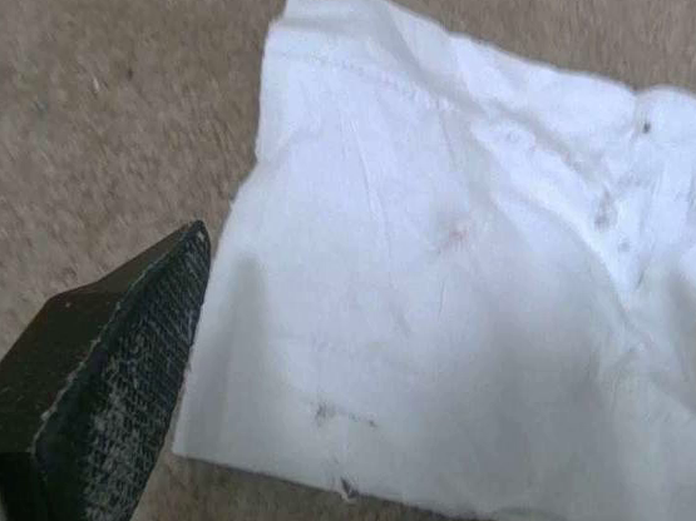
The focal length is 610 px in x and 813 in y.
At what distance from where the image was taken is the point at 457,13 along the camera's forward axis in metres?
0.165

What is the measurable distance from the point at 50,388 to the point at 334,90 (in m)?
0.076

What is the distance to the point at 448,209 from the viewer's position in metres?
0.132

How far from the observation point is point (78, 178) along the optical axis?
15.4 cm

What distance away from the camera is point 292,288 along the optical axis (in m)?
0.134

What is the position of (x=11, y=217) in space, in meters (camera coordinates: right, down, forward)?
(-0.079, -0.008, 0.152)

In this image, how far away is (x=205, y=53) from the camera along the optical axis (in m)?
0.163

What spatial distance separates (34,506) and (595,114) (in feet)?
0.394

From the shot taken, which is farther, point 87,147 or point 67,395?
point 87,147

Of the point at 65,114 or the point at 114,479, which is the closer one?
the point at 114,479

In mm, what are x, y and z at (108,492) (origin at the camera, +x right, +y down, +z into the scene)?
(-34, 25, 93)

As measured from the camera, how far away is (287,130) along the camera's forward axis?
13.9cm

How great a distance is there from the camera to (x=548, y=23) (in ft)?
0.539

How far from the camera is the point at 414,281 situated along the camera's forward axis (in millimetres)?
131

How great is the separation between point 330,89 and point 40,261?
0.074m

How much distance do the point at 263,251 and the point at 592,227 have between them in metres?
0.072

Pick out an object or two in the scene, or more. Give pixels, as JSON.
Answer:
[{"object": "white paper scrap", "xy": [470, 283]}]
